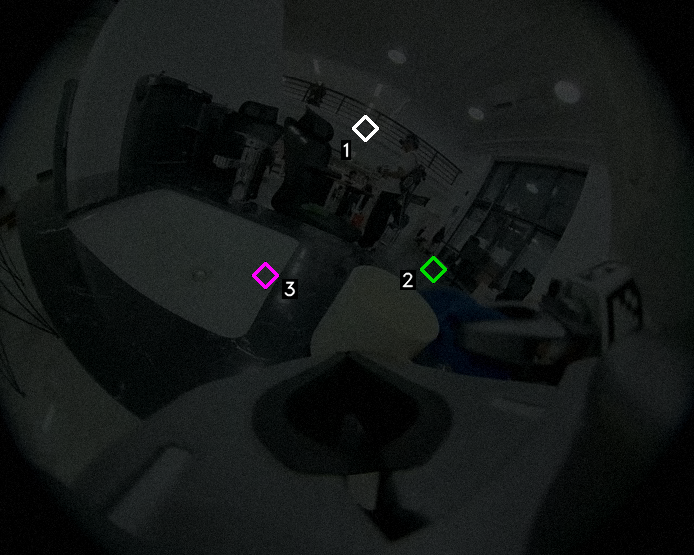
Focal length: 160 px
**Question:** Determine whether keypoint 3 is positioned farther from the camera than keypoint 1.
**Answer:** no

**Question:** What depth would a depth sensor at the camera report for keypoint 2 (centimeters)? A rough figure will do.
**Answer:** Somewhere near 381 cm.

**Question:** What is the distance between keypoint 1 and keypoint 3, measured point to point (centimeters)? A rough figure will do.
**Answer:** About 612 cm.

